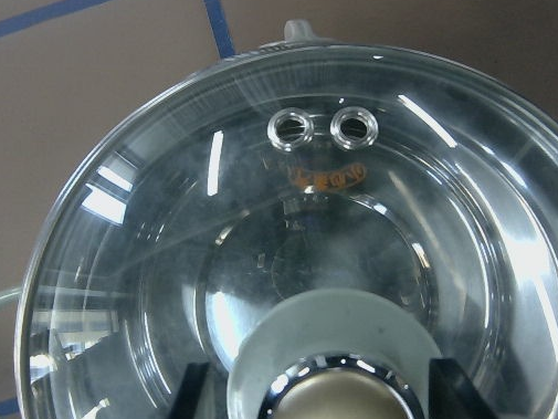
Along the camera's viewing axis, the spot at (x=404, y=229) is 25.9 cm out.
The distance of the spot at (x=54, y=94) from the spot at (x=158, y=39) is about 7.6 cm.
The spot at (x=158, y=39) is at a depth of 32.3 cm.
From the camera's viewpoint, the farther of the spot at (x=50, y=292) and the spot at (x=324, y=266) is the spot at (x=324, y=266).
The actual distance between the spot at (x=519, y=227) and the spot at (x=50, y=292) is close to 19.1 cm.
Relative to the camera, the spot at (x=280, y=128) sits at a depth of 21.9 cm.
The spot at (x=54, y=94) has a depth from the camera of 32.8 cm.
